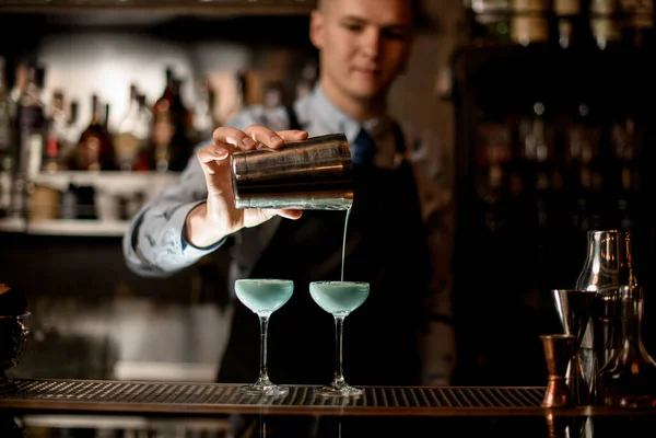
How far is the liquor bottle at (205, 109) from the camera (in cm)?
277.0
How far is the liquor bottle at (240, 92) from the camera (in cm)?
274.2
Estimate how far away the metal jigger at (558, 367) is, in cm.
103.8
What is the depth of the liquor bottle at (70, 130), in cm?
277.3
